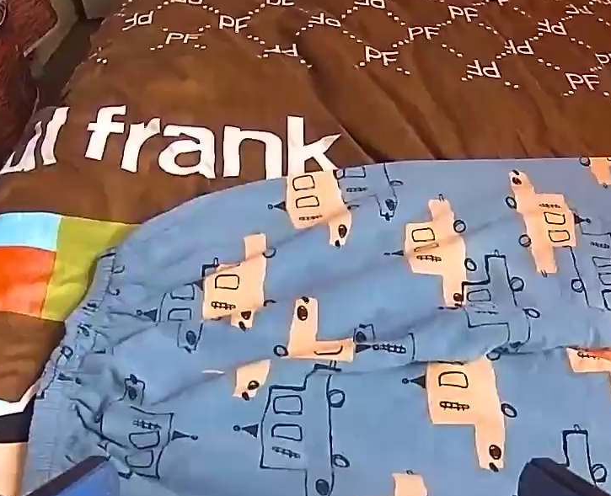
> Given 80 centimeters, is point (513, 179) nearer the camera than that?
yes
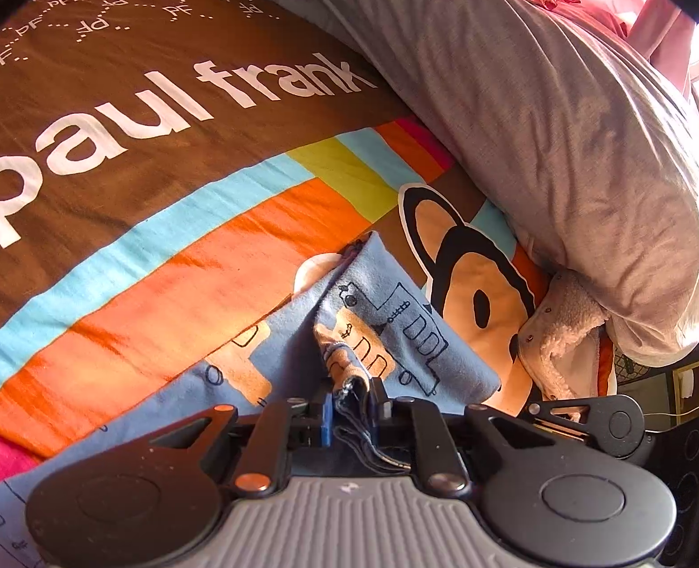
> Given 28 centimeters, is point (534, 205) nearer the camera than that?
no
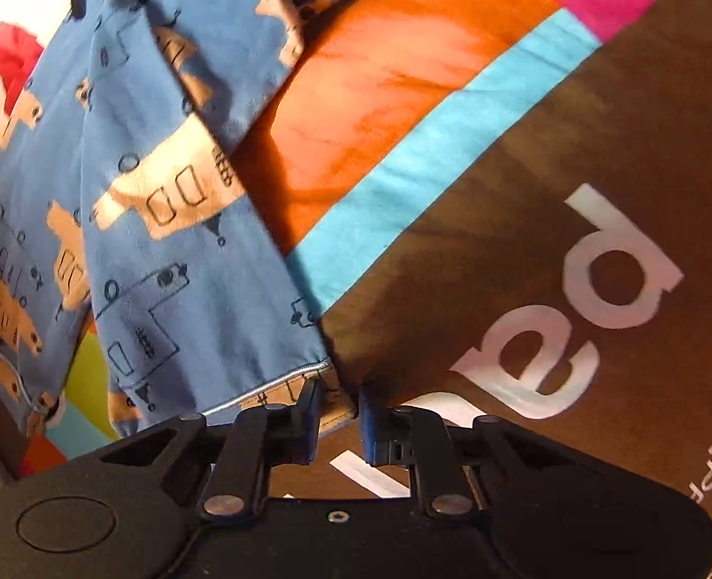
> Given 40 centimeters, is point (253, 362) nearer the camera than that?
yes
